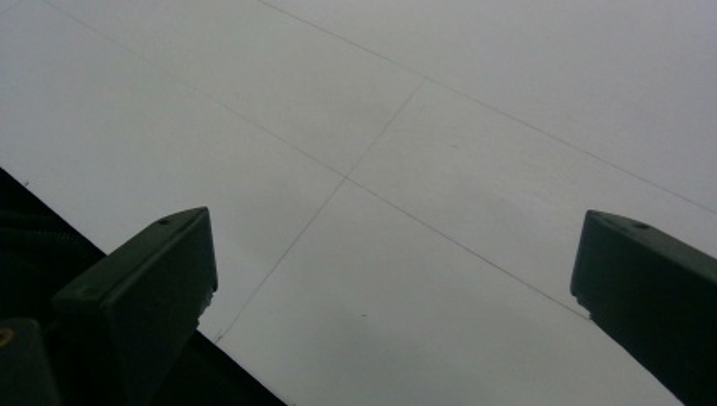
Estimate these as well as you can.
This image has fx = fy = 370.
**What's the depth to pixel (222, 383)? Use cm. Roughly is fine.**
Estimated at 17 centimetres.

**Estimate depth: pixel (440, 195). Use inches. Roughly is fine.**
8 inches.

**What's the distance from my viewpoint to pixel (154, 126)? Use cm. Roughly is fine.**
It's about 23 centimetres away.

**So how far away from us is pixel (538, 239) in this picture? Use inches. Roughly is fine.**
Somewhere near 8 inches.

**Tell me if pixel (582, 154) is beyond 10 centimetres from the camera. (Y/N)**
Y

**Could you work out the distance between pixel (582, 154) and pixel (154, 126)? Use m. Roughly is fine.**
Close to 0.27 metres.

